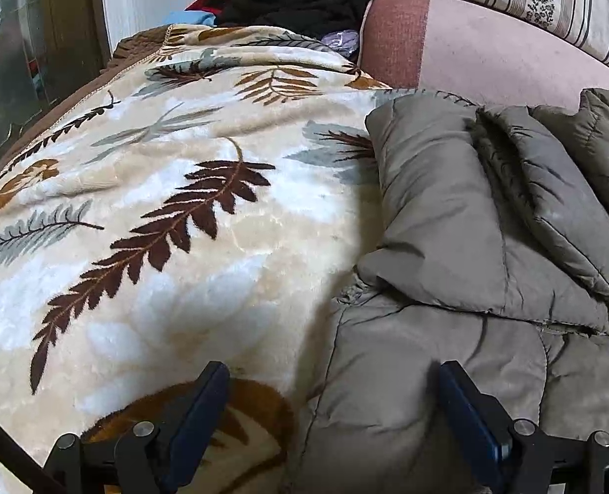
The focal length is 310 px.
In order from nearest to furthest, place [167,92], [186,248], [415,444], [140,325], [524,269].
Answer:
[415,444] → [524,269] → [140,325] → [186,248] → [167,92]

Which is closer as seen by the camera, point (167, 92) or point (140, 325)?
point (140, 325)

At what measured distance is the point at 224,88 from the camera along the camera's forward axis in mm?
353

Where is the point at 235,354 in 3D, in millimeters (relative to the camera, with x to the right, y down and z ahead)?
(-34, 50, 136)

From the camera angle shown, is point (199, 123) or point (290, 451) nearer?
point (290, 451)

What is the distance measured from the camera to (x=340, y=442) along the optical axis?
8.7 centimetres

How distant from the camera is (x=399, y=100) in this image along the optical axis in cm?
21.0

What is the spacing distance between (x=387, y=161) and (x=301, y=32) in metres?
0.448

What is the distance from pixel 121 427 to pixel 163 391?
0.096 ft

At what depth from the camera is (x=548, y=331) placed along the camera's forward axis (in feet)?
0.358

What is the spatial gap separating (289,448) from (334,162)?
0.676 ft

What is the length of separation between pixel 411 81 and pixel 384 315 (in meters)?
0.443

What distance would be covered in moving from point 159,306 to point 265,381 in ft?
0.233

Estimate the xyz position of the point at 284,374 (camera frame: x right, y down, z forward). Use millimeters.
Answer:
(-10, 58, 130)

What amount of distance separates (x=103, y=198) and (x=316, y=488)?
249 mm

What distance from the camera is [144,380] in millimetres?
121

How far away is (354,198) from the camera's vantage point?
208 millimetres

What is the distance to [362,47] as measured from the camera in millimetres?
450

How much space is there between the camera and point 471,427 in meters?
0.067

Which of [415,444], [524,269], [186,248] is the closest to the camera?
[415,444]

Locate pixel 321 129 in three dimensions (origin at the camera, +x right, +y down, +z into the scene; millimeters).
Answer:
(15, -116, 283)

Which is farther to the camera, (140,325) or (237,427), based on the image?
(140,325)

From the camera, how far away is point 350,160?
9.73 inches
